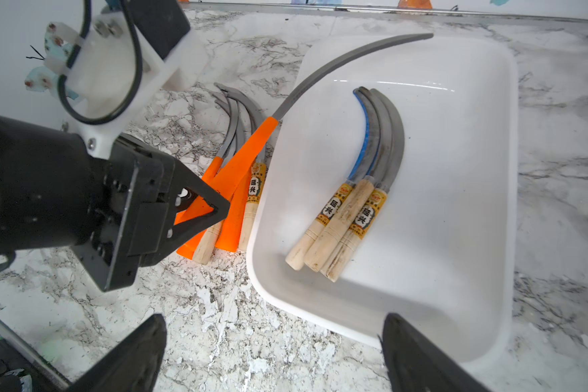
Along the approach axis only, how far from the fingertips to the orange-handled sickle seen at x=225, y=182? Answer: Still 11.7 cm.
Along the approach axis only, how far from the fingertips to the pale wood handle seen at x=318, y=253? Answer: Still 15.5 cm.
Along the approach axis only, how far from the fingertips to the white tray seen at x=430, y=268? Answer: Still 14.9 cm.
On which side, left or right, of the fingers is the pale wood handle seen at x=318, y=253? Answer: From what I can see, right.
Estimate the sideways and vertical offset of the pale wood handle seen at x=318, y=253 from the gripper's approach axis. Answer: It's 6.0 cm to the right and 8.8 cm down in the gripper's frame.
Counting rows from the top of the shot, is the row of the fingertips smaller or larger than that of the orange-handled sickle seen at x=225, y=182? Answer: The row number is larger for the fingertips.
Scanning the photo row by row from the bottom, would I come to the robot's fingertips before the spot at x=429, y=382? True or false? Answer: False.
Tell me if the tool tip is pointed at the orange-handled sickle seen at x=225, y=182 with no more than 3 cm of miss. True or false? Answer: False.
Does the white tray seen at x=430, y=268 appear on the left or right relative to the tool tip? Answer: I'm going with right.
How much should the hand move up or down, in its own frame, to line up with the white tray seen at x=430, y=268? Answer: The up/down offset of the white tray seen at x=430, y=268 from the tool axis, in the tool frame, is 10.5 cm down.
